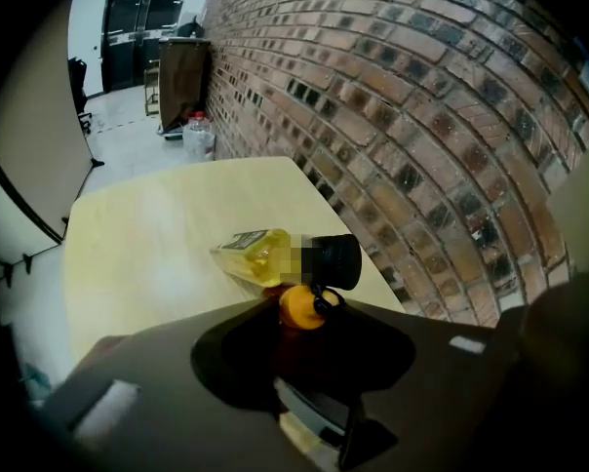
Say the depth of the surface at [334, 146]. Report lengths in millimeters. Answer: Approximately 332 millimeters
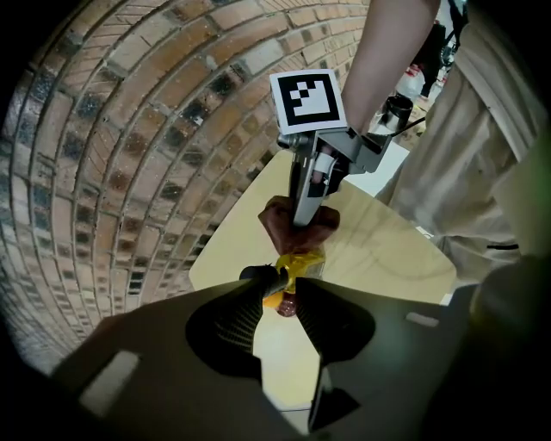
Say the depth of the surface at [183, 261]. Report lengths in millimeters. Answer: Approximately 413 millimeters
